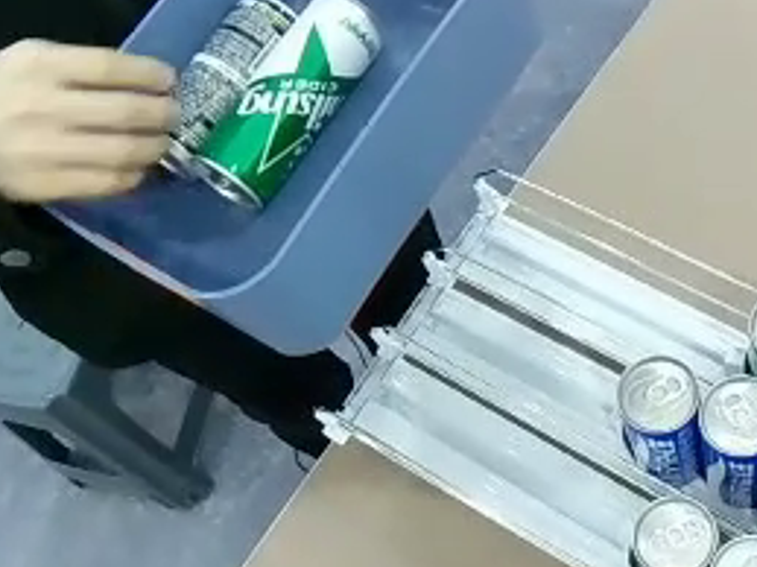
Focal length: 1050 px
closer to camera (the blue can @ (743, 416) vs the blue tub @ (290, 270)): The blue tub
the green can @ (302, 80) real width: 5 centimeters
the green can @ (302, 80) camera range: 58 centimeters
